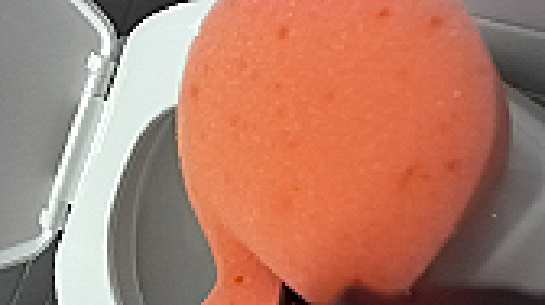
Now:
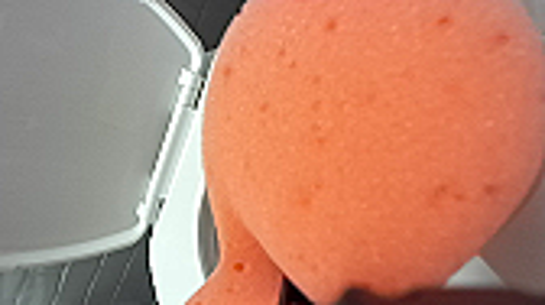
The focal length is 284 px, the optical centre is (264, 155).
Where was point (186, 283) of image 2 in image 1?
[93, 302]
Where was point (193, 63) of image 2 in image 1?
[103, 47]
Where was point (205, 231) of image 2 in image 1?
[120, 240]
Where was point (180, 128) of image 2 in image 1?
[87, 120]
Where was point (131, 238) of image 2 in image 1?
[33, 250]
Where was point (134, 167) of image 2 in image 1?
[33, 167]
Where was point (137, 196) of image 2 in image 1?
[40, 202]
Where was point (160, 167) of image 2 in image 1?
[65, 165]
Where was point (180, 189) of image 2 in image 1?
[90, 193]
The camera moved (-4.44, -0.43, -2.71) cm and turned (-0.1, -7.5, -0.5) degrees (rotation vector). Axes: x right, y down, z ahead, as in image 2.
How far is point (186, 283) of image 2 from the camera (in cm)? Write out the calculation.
Same point in image 1: (93, 302)
Lens distortion: small
With the camera's turn undone = (93, 302) rotated by (0.1, 7.5, 0.5) degrees = (139, 291)
Shift in x = 139 − 186 = -47 px
Pixels from centre = 139 − 264 = -125 px
Depth = (focal length × move right − pixels from centre × move ahead) ÷ shift = (284 × (-4.44) − (-125) × (-2.71)) ÷ (-47) = (-1260.96 − 338.75) ÷ (-47) = -1599.71 ÷ (-47) = 34.0 cm
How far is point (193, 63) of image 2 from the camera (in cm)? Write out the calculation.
Same point in image 1: (103, 47)
Lens distortion: small
With the camera's turn undone = (103, 47) rotated by (0.1, 7.5, 0.5) degrees = (150, 52)
Shift in x = 150 − 193 = -43 px
Pixels from centre = 150 − 264 = -114 px
Depth = (focal length × move right − pixels from centre × move ahead) ÷ shift = (284 × (-4.44) − (-114) × (-2.71)) ÷ (-43) = (-1260.96 − 308.94) ÷ (-43) = -1569.9 ÷ (-43) = 36.5 cm
